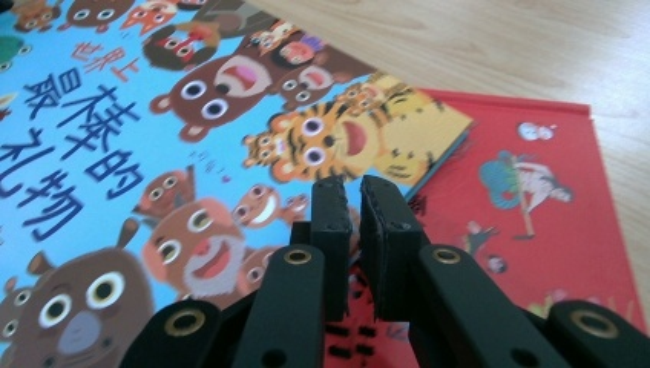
Looking through the camera, the red book at (537, 207) is about 0.125 m away.
In this image, the depth of the spot at pixel (649, 241) is roughly 0.126 m.
The spot at pixel (643, 164) and the spot at pixel (298, 193) differ in depth, and the closer of them is the spot at pixel (298, 193).
The distance between the camera and the spot at pixel (26, 28) comes out to 0.196 m.
